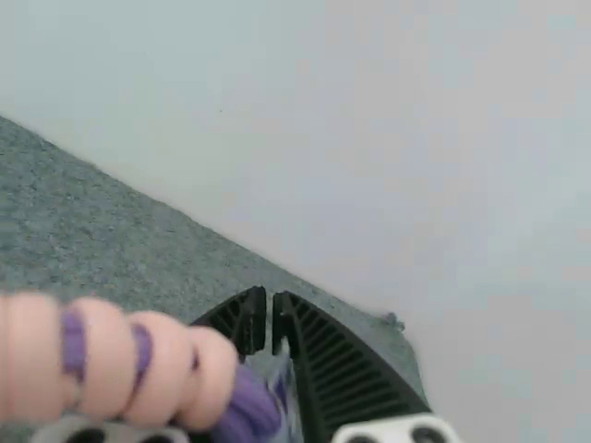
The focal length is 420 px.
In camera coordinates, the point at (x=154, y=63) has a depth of 38.8 cm.
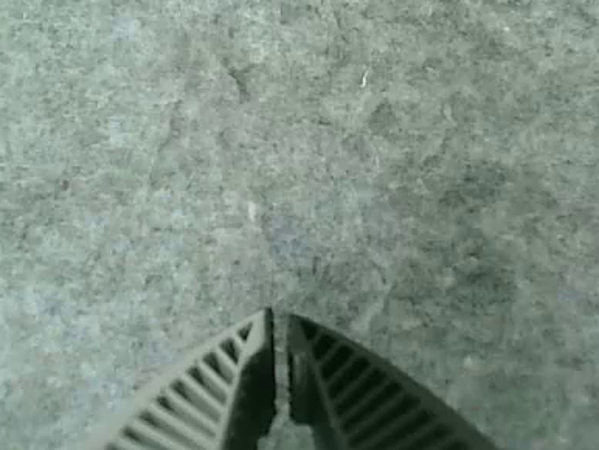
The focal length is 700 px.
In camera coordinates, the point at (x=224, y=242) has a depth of 15.3 cm.
